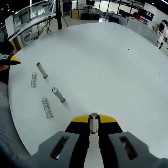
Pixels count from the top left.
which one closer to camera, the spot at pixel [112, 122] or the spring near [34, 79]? spot at pixel [112, 122]
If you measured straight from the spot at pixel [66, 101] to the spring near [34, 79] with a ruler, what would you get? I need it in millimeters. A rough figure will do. 144
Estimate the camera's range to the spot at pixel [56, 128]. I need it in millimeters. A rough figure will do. 144
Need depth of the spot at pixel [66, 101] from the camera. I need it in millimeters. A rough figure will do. 179
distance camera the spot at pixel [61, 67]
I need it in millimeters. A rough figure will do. 237
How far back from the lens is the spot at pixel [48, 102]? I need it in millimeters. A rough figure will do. 176
